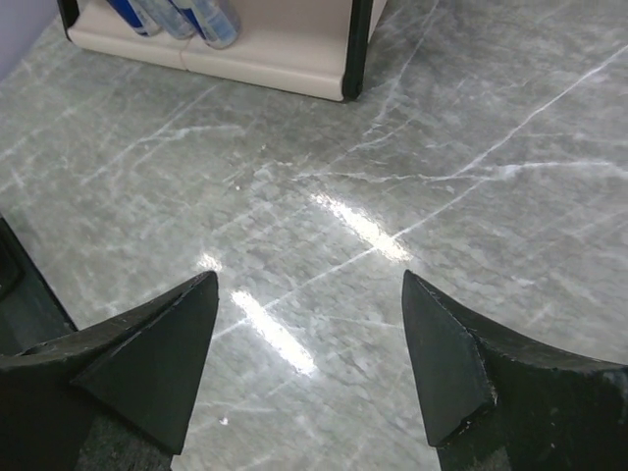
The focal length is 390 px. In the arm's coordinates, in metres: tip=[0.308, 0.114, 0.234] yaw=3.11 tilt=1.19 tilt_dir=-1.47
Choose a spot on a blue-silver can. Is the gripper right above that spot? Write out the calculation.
Blue-silver can: pixel (214, 19)
Spot straight below the gripper: (392, 321)
Offset right in the picture ~ -0.173 m
Offset up in the picture ~ 0.333 m
Picture right, in the arm's axes = (cos(yaw), sin(yaw)) = (cos(3.11), sin(3.11)) = (-1.000, 0.032)
Picture up, in the arm's axes = (-sin(yaw), cos(yaw)) = (-0.032, -1.000)
Move = offset right * picture right + offset up * picture up = -0.173 * (-1.000, 0.032) + 0.333 * (-0.032, -1.000) = (0.162, -0.339) m
Target = tip + move = (0.308, 0.114) + (0.162, -0.339) = (0.470, -0.225) m
Length of the move = sqrt(0.162**2 + (-0.339)**2) = 0.376 m
Lined up (within 0.02 m)? 0.376 >= 0.02, so no
